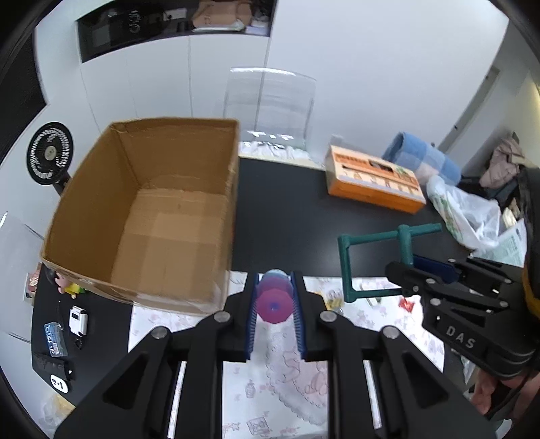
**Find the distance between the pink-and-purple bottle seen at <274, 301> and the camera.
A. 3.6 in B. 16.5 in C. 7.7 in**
A

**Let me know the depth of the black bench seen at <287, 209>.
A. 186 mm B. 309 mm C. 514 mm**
C

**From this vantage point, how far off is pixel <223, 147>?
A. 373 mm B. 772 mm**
A

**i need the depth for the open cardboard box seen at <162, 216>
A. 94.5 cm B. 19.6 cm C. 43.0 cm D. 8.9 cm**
C

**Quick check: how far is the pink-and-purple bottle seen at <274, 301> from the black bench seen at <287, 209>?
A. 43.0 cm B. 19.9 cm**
A

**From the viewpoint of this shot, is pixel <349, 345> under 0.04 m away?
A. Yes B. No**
B

